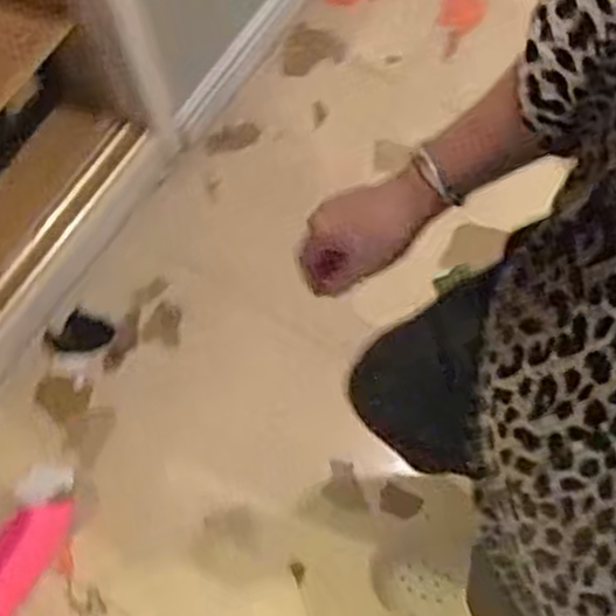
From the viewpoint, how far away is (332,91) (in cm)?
165.3

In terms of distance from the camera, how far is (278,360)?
1521 millimetres

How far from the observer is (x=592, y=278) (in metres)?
0.312

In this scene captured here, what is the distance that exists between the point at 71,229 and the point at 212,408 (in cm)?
39.4

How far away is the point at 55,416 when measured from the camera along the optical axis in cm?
141.3

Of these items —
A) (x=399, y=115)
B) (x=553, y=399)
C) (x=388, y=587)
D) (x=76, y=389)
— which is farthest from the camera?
(x=399, y=115)

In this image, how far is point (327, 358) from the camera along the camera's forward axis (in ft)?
4.991

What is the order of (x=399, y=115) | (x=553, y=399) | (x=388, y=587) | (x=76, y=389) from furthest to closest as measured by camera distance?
(x=399, y=115) > (x=76, y=389) > (x=388, y=587) > (x=553, y=399)

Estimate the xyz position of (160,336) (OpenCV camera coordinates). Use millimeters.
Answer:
(-261, 50, 1510)

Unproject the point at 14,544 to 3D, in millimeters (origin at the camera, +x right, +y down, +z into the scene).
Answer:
(-474, 381, 1372)

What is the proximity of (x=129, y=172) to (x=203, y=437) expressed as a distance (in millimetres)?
488

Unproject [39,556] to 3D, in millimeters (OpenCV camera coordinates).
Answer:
(-435, 402, 1374)

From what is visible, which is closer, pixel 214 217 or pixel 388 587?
pixel 388 587

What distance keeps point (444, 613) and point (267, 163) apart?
0.844 m

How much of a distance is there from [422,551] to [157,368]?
543mm

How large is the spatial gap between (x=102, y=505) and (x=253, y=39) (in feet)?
3.030

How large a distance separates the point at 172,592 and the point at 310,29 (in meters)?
1.063

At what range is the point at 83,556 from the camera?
1326mm

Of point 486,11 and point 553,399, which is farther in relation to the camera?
point 486,11

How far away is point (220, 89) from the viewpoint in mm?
1620

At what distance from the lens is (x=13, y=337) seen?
1.439 meters

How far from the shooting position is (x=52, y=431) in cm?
141.1

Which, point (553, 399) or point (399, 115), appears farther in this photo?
point (399, 115)
